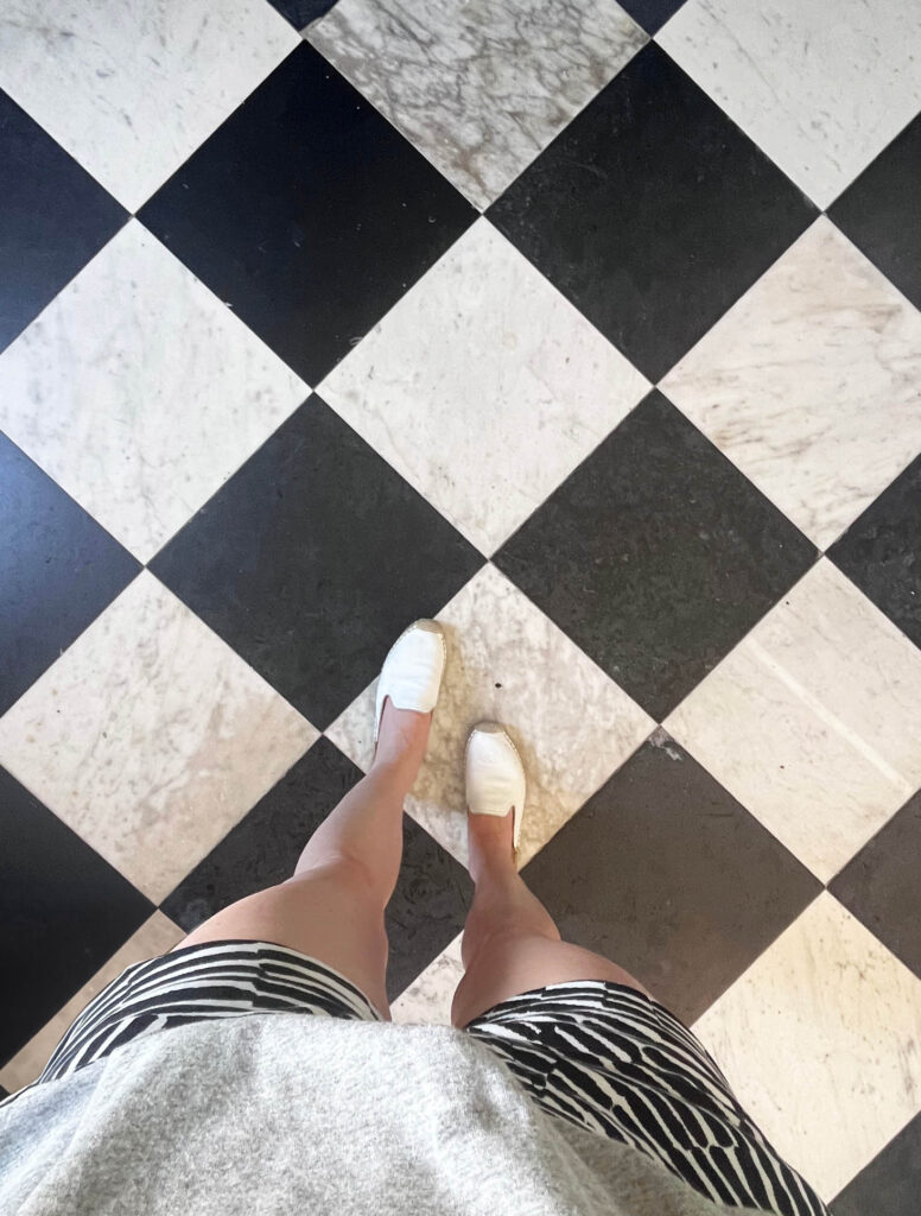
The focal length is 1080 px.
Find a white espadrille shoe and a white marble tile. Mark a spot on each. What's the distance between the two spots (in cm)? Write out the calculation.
White espadrille shoe: at (495, 774), depth ~ 174.8 cm
White marble tile: at (483, 387), depth ~ 179.0 cm
Offset across the image ~ 63.6 cm
Depth offset = 179.0 - 174.8 = 4.2 cm
Straight-line distance = sqrt(offset across the image**2 + depth offset**2) = sqrt(63.6**2 + 4.2**2) = 63.7 cm
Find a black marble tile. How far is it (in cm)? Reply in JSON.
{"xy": [307, 213], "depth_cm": 179.3}
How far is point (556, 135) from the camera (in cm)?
179.1
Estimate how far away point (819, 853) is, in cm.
179.2
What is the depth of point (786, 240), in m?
1.798
